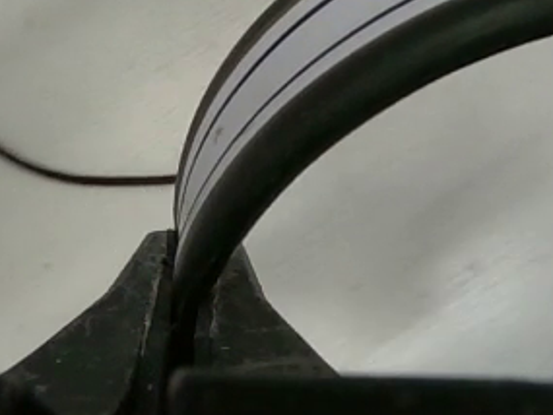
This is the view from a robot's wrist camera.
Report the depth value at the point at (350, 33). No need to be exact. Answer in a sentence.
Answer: I'd say 10 centimetres.
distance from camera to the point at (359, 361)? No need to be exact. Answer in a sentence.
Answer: I'd estimate 38 centimetres.
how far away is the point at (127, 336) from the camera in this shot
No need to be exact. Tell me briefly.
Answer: Around 9 centimetres.
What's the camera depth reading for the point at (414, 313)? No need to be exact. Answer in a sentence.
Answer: I'd estimate 38 centimetres.
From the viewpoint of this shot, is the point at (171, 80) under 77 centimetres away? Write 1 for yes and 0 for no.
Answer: 1
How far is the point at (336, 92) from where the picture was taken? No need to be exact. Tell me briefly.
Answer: About 9 centimetres from the camera.
